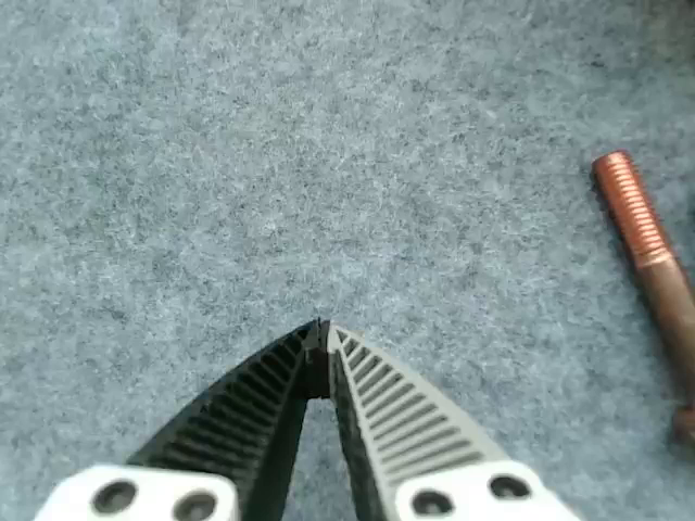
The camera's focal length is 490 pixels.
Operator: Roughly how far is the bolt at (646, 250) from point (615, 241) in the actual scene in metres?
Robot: 0.009 m.
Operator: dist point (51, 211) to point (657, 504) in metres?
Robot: 0.190 m.
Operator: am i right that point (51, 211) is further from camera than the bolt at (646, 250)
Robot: Yes.
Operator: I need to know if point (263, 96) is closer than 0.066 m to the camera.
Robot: No.
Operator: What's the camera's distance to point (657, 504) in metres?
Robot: 0.122 m.
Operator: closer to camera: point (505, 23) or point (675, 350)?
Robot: Point (675, 350).
